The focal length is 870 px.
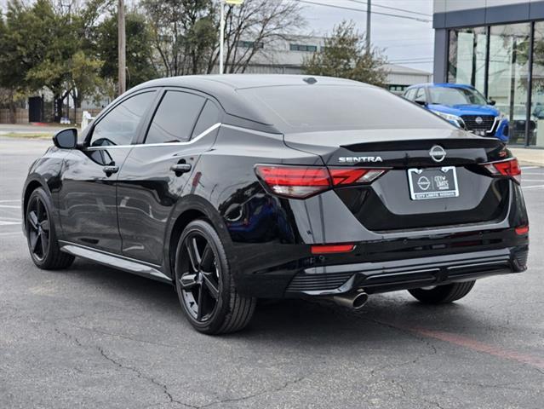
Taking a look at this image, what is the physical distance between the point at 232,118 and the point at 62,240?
7.83 feet

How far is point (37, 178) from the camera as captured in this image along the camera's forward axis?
24.2 feet

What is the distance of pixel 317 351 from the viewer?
4887 mm

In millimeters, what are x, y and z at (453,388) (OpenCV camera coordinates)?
(879, 889, 4207)

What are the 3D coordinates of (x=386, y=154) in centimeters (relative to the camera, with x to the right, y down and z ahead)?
(63, -27, 478)

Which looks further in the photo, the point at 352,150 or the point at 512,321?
the point at 512,321

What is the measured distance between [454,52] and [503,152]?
27.4 meters

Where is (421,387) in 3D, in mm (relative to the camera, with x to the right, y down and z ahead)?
(728, 887, 4219)

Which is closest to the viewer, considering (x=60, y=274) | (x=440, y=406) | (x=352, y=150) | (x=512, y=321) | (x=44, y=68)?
(x=440, y=406)

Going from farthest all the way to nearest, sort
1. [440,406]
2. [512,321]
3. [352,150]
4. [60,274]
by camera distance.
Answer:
[60,274]
[512,321]
[352,150]
[440,406]

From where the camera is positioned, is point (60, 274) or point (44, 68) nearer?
point (60, 274)

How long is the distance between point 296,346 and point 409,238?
912mm

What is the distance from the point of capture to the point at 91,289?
21.9 ft

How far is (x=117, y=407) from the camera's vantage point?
3.93 meters

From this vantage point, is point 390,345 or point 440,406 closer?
point 440,406

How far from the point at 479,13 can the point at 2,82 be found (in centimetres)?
3944

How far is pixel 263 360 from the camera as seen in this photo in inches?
186

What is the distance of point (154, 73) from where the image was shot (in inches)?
2509

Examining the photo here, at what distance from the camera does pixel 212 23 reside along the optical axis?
60594mm

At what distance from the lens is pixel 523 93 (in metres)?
29.0

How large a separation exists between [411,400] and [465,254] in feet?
4.02

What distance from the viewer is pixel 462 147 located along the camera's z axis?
16.6ft

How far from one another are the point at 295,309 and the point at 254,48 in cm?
5904
